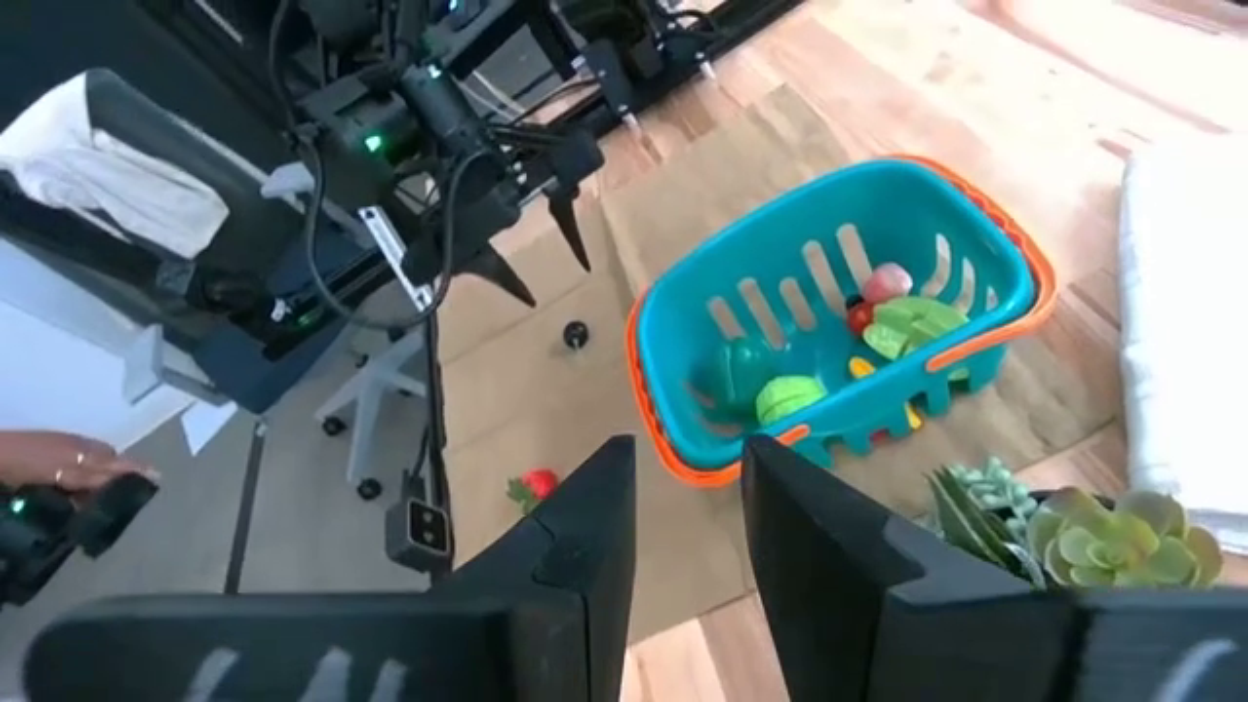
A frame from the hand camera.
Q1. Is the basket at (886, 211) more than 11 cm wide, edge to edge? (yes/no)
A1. Yes.

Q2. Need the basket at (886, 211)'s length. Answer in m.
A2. About 0.243 m.

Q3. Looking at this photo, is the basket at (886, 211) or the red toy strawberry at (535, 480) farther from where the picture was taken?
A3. The red toy strawberry.

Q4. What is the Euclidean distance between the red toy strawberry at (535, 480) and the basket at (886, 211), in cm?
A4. About 33.1 cm.

